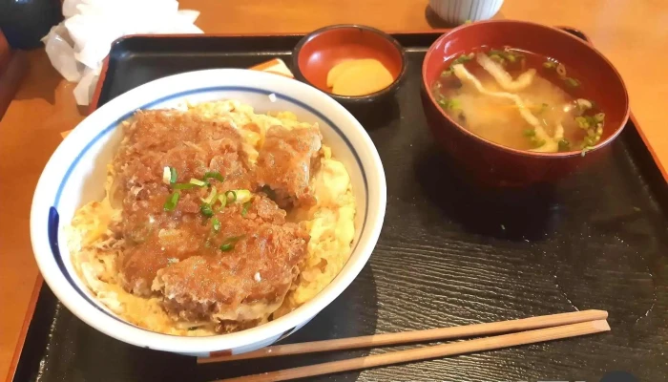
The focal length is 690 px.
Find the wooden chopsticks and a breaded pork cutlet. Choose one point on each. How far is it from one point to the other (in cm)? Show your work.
Wooden chopsticks: pixel (418, 336), depth ~ 34.3 cm
Breaded pork cutlet: pixel (219, 235), depth ~ 31.9 cm
Gap in the image plane ~ 10.9 cm
Depth gap = 34.3 - 31.9 = 2.4 cm
Distance = sqrt(gap in the image plane**2 + depth gap**2) = sqrt(10.9**2 + 2.4**2) = 11.2 cm
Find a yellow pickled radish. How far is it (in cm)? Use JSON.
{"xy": [360, 77], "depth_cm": 45.5}
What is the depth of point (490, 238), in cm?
38.7
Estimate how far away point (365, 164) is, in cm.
34.5
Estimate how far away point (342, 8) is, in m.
0.565
